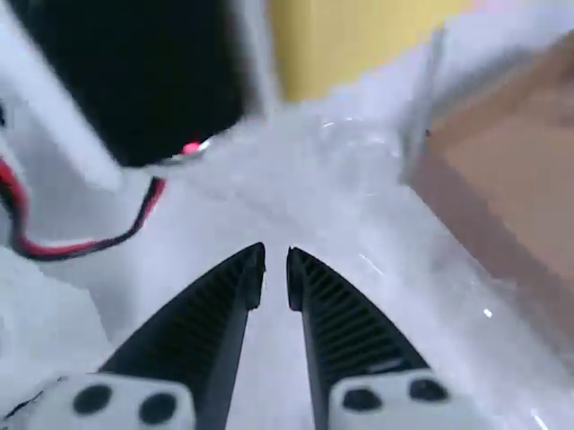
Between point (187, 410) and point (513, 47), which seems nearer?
point (187, 410)

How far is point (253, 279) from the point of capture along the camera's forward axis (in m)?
0.122

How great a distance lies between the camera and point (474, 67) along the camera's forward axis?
0.299 metres

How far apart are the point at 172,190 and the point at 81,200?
62 mm

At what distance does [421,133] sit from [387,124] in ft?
0.074

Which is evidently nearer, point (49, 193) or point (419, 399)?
point (419, 399)

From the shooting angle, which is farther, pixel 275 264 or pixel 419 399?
pixel 275 264

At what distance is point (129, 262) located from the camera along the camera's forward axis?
247 millimetres

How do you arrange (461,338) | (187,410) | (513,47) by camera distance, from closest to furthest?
(187,410) < (461,338) < (513,47)

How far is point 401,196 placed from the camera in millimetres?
253

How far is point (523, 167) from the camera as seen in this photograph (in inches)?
11.11

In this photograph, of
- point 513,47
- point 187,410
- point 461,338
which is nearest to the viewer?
point 187,410

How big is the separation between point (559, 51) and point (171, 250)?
278 millimetres

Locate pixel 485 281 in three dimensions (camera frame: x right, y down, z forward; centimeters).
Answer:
(10.9, 3.8, 23.4)

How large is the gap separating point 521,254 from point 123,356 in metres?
0.230

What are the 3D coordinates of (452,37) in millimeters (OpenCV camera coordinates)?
(119, -137, 311)

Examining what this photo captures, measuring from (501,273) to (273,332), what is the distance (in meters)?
0.136

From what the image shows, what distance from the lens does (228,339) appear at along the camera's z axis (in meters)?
0.099

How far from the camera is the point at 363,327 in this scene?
99 millimetres

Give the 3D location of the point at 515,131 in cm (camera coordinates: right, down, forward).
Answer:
(15.7, -6.1, 29.2)

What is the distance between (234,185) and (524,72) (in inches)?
7.69

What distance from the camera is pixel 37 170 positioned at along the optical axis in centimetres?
27.8

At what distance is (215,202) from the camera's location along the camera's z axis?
0.256 m
